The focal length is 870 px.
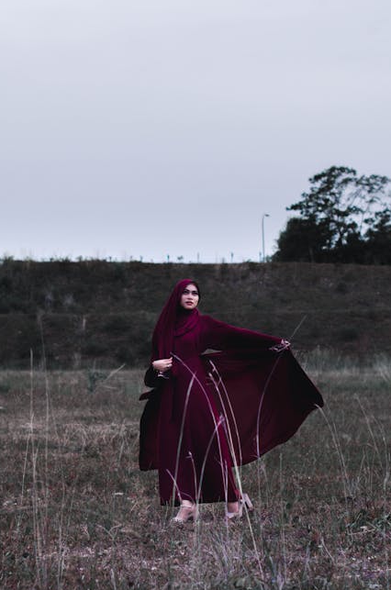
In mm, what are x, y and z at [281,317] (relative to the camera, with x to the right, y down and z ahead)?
(3407, 911, 34585)

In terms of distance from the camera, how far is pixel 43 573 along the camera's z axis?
4.52m

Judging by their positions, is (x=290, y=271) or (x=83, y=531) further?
(x=290, y=271)

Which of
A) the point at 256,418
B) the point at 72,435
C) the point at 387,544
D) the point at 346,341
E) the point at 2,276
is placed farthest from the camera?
the point at 2,276

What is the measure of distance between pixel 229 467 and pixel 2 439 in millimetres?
4608

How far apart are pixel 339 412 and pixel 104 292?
26.4 meters

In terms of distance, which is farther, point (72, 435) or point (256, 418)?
point (72, 435)

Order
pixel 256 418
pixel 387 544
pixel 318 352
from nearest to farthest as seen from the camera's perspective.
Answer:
pixel 387 544 → pixel 256 418 → pixel 318 352

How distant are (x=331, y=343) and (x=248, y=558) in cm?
2755

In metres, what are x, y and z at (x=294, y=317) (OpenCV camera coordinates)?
(3.92, 0.91, 34.65)

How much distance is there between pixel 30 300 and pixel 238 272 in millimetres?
9725

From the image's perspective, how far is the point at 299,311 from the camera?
36.1 metres

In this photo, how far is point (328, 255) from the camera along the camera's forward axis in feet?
151

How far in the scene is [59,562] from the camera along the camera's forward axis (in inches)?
189

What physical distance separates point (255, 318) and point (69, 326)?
7375 mm

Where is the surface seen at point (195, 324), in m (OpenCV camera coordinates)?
(0.00, 0.24, 7.00)

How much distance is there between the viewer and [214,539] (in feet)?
17.1

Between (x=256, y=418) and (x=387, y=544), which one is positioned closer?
(x=387, y=544)

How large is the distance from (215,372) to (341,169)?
1627 inches

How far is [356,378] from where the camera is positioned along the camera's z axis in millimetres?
19282

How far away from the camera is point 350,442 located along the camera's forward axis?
10.5 meters

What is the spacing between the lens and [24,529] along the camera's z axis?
5998 millimetres

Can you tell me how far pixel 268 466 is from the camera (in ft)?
31.1
